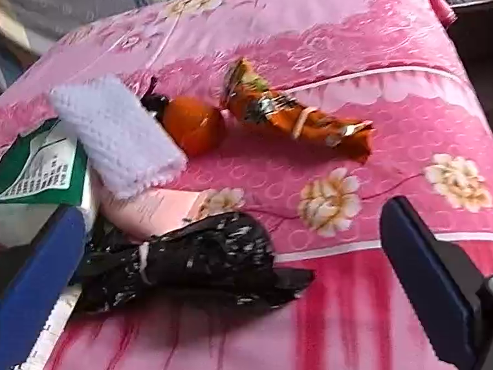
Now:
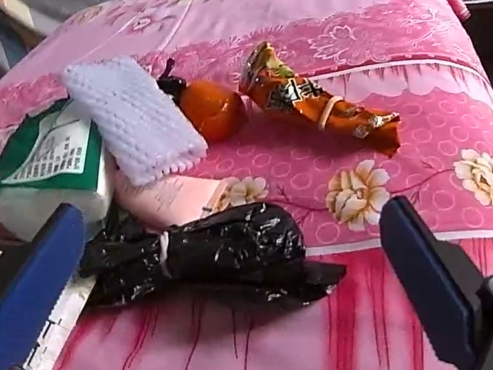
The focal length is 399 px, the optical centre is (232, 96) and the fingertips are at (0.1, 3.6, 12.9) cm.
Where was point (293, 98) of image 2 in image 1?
[267, 111]
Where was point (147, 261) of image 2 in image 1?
[128, 269]
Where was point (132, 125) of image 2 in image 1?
[114, 142]
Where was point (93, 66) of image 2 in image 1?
[79, 86]
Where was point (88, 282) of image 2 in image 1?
[74, 290]
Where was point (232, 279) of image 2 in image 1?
[206, 285]
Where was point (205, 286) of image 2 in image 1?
[182, 292]
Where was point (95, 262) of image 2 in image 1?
[82, 271]
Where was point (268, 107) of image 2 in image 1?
[245, 120]
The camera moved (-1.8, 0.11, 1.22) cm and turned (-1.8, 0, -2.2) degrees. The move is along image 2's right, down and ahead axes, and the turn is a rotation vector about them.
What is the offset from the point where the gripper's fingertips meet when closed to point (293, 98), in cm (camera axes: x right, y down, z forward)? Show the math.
Same point in image 1: (267, 111)
Lens distortion: small
With the camera's turn undone = (267, 111) rotated by (1.8, 0, 2.2) degrees = (267, 100)
Disparity in x = 267 - 293 = -26 px
Pixels from centre = 267 - 232 = 35 px
Depth = (focal length * move right - pixels from centre * move ahead) / disparity = (399 * (-1.8) - 35 * 1.22) / (-26) = (-718.2 - 42.7) / (-26) = -760.9 / (-26) = 29.3 cm
Right of the camera = (x - centre x) * depth / focal length = (293 - 232) * 29.3 / 399 = 4.5 cm
Down from the camera = (y - centre y) * depth / focal length = (98 - 96) * 29.3 / 399 = 0.1 cm
Offset = (right, down, depth) - fingertips = (4.5, 0.1, 29.3) - (0.1, 3.6, 12.9) = (4.4, -3.5, 16.4) cm
Would the fingertips close on that exact spot? no
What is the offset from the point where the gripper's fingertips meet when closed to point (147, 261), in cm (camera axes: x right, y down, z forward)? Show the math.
Same point in image 1: (128, 269)
Lens distortion: too large to triangulate
Estimated depth ~ 20.9 cm
Right of the camera ~ -4.8 cm
Down from the camera ~ 9.3 cm
Offset = (right, down, depth) - fingertips = (-4.8, 9.3, 20.9) - (0.1, 3.6, 12.9) = (-4.9, 5.7, 8.0) cm
Would the fingertips close on that exact spot? no
